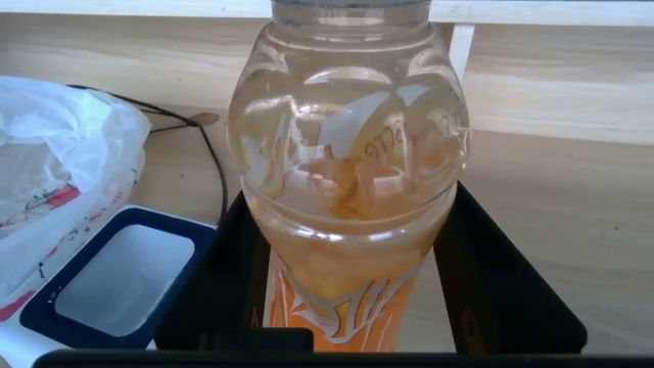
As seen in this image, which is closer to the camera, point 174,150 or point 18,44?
point 174,150

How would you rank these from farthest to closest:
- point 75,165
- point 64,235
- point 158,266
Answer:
point 75,165 → point 64,235 → point 158,266

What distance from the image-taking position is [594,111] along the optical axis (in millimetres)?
415

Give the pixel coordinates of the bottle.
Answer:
(347, 194)

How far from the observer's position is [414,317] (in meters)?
0.242

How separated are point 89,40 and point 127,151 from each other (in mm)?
356

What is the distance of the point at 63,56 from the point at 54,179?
1.040 feet

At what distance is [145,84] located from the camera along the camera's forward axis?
558 mm

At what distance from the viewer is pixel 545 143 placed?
42.8 centimetres

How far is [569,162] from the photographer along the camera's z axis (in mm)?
395

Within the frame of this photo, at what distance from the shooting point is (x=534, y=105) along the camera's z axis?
42.8 cm

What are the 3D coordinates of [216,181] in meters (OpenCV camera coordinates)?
(-0.126, -0.004, 0.381)

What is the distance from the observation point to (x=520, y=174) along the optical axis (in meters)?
0.377

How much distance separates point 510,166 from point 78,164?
491 mm

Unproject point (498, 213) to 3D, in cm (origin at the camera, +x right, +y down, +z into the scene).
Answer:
(16.9, 2.7, 32.8)

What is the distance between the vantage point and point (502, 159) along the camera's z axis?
400 millimetres

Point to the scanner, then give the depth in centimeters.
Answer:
[118,281], 18.9 centimeters

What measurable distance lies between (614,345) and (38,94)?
0.579 meters

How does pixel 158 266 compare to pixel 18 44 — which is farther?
pixel 18 44
